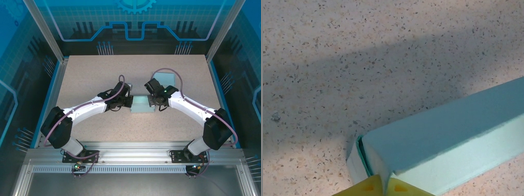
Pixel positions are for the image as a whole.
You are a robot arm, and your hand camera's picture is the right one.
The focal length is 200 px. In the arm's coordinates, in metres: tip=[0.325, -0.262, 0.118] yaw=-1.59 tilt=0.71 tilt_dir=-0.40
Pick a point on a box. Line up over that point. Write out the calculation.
Box: pixel (449, 131)
Going straight down, the gripper lands at: (354, 171)
Gap right in the picture: about 0.033 m
Gap up in the picture: about 0.027 m
Picture right, in the arm's axes = (cos(yaw), sin(yaw)) = (cos(-1.59), sin(-1.59)) = (-0.019, -1.000)
Picture up, in the arm's axes = (-sin(yaw), cos(yaw)) = (1.000, -0.019)
Move = gap right * picture right + gap up * picture up = 0.033 * (-0.019, -1.000) + 0.027 * (1.000, -0.019) = (0.026, -0.034) m
New position = tip + move = (0.325, -0.262) + (0.026, -0.034) = (0.351, -0.296) m
Distance to move = sqrt(0.026^2 + (-0.034)^2) = 0.043 m
Lined up already (within 0.02 m)? 0.043 >= 0.02, so no
